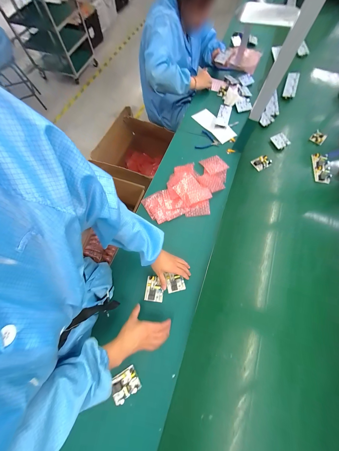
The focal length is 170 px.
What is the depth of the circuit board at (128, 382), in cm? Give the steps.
Opposite edges: (112, 396), (139, 377)
Physical size ~ 9.7 cm
Size in the image = sqrt((139 - 112)**2 + (396 - 377)**2) = 33 px
Distance = focal length * physical size / size in the image = 170 * 9.7 / 33 = 50.0 cm
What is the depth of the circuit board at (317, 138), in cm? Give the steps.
Opposite edges: (321, 132), (313, 143)
Physical size ~ 7.4 cm
Size in the image = sqrt((321 - 313)**2 + (143 - 132)**2) = 14 px
Distance = focal length * physical size / size in the image = 170 * 7.4 / 14 = 89.9 cm
